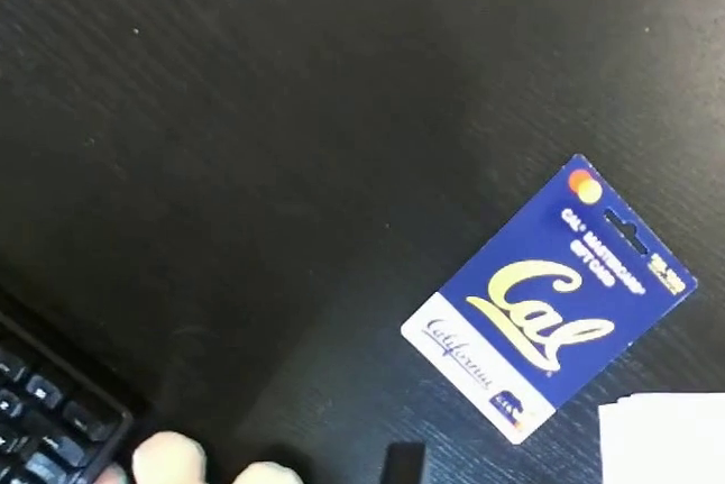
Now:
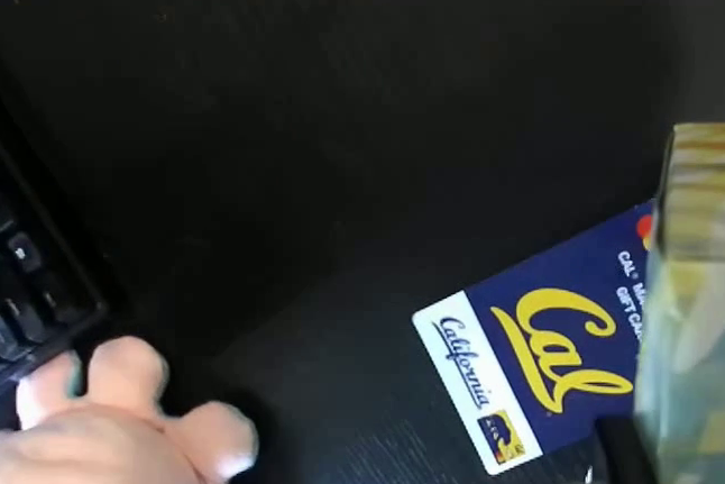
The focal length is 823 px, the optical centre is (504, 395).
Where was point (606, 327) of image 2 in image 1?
[572, 280]
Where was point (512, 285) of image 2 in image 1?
[478, 273]
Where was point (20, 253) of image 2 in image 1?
[40, 393]
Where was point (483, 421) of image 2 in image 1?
[494, 400]
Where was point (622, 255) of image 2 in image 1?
[565, 213]
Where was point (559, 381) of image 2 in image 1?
[547, 342]
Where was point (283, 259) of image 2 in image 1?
[270, 319]
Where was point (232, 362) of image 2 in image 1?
[257, 423]
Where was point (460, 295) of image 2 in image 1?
[436, 297]
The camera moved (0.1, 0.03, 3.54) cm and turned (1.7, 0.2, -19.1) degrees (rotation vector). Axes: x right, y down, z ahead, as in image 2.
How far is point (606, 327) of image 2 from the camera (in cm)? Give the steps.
Same point in image 1: (572, 280)
Lens distortion: small
Corrected for the turn = (572, 280) rotated by (-1.7, -0.2, 19.1) degrees = (599, 332)
Disparity in x = 599 - 606 = -7 px, too small to triangulate
Estimated depth ≈ 39.8 cm
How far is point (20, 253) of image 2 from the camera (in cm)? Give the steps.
Same point in image 1: (40, 393)
Lens distortion: small
Corrected for the turn = (40, 393) rotated by (-1.7, -0.2, 19.1) degrees = (60, 265)
Disparity in x = 60 - 20 = 40 px
Pixels from centre = 60 - 504 = -444 px
Depth = (focal length · move right - pixels from centre · move ahead) / disparity = (823 · 0.1 - (-444) · 3.54) / 40 = (82.3 - (-1571.76)) / 40 = 1654.06 / 40 = 41.4 cm
